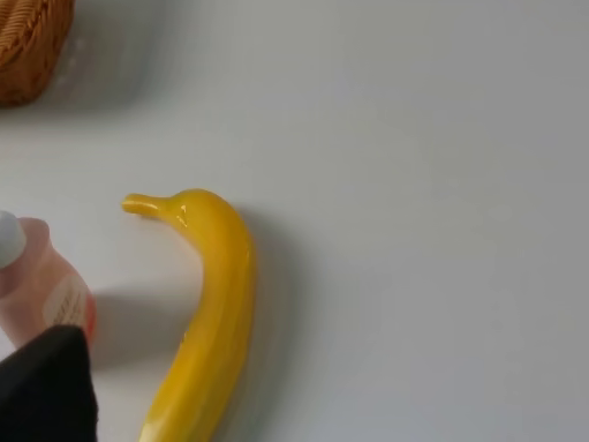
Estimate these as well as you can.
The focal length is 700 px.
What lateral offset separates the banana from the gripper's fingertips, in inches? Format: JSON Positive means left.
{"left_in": 2.8}

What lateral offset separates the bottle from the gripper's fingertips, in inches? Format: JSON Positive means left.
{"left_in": 5.8}

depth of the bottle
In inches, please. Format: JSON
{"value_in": 13.8}

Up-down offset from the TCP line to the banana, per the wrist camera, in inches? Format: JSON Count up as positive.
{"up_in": -6.6}

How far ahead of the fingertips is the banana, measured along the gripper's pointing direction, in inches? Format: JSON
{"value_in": 7.2}

